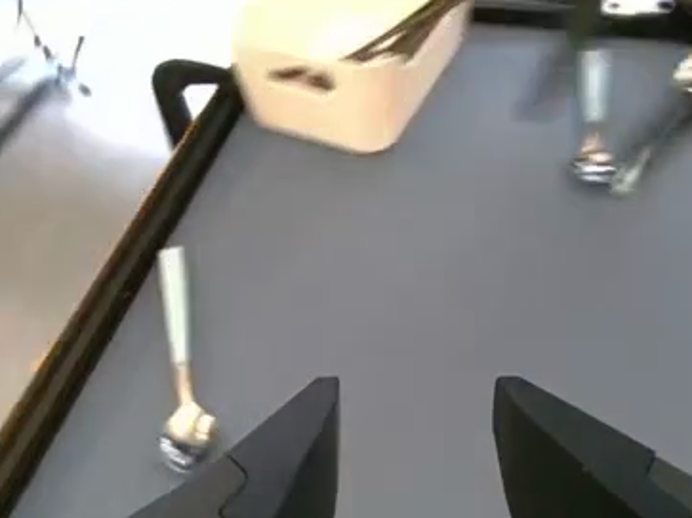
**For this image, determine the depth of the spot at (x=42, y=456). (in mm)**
Approximately 327 mm.

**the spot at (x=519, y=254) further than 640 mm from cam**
No.

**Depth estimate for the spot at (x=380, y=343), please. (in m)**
0.357 m, roughly.

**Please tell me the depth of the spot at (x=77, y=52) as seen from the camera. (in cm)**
Roughly 223.6 cm.

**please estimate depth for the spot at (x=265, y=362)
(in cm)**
Somewhere near 35.5 cm.

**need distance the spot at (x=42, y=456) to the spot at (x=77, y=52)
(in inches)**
87.7 in or so.

